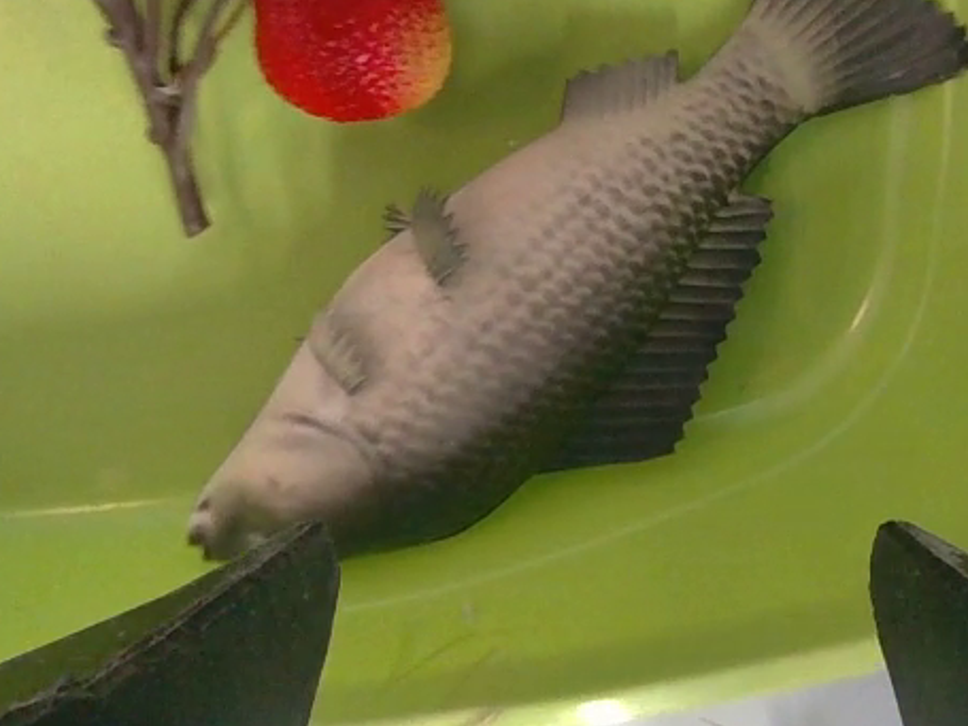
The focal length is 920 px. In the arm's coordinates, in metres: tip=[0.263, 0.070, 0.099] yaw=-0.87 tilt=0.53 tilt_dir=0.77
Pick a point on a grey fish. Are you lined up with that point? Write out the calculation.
Grey fish: at (501, 363)
Spot straight below the gripper: (615, 407)
Gap right in the picture ≈ -0.024 m
Gap up in the picture ≈ 0.014 m
Picture right, in the arm's axes = (cos(yaw), sin(yaw)) = (cos(-0.87), sin(-0.87)) = (0.645, -0.764)
Picture up, in the arm's axes = (-sin(yaw), cos(yaw)) = (0.764, 0.645)
Move = gap right · picture right + gap up · picture up = -0.024 · (0.645, -0.764) + 0.014 · (0.764, 0.645) = (-0.005, 0.027) m
Target = tip + move = (0.263, 0.070) + (-0.005, 0.027) = (0.258, 0.097) m
Distance to move = √((-0.005)² + 0.027²) = 0.027 m
Lined up (within 0.02 m)? 0.027 ≥ 0.02, so no
